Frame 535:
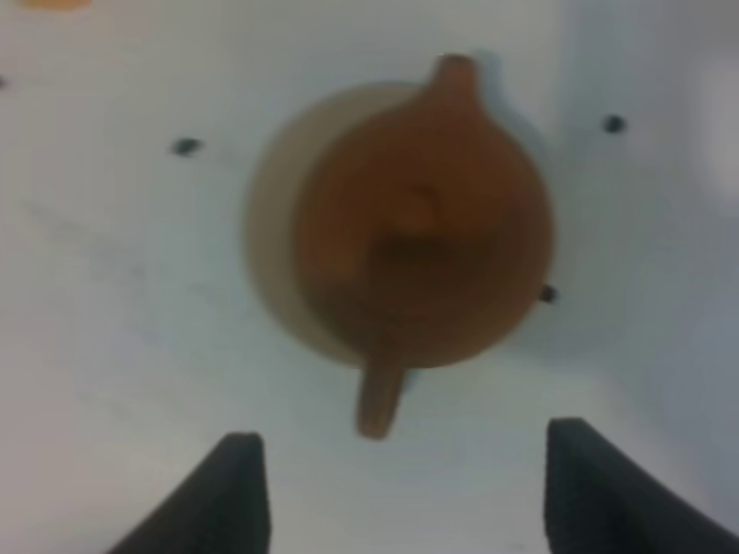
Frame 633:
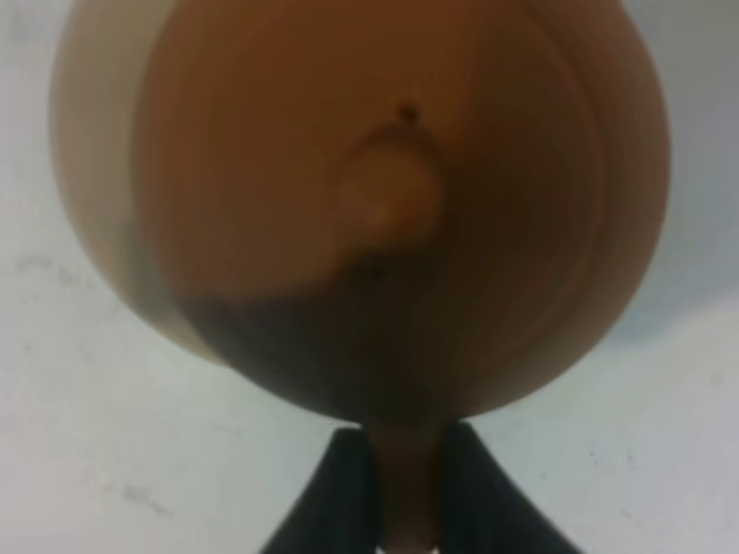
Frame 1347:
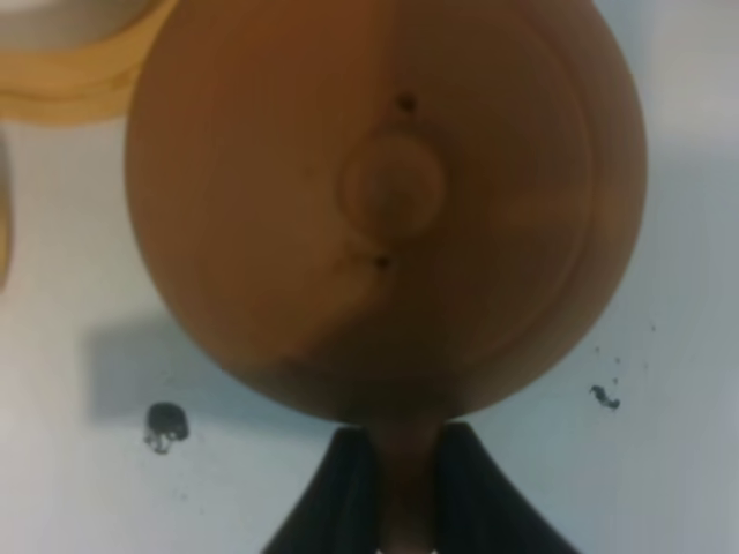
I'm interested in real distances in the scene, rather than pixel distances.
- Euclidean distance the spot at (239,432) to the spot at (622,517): 104 mm
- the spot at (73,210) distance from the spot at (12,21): 45 mm
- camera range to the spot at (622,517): 188 mm
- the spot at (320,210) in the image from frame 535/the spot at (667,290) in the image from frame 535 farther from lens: The spot at (667,290) in the image from frame 535
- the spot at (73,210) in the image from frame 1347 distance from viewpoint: 149 mm
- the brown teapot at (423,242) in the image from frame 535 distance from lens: 206 mm
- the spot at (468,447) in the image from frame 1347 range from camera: 105 mm
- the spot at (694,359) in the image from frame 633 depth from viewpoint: 175 mm
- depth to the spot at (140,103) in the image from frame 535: 275 mm
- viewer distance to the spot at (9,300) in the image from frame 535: 271 mm
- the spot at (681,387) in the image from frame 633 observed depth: 176 mm
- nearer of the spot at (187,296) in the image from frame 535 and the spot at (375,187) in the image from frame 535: The spot at (375,187) in the image from frame 535
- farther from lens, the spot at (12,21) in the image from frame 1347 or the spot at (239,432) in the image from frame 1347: The spot at (239,432) in the image from frame 1347
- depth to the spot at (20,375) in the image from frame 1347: 150 mm
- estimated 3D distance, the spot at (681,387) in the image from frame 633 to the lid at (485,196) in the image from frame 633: 72 mm
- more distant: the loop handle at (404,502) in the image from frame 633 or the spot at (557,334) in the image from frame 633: The spot at (557,334) in the image from frame 633
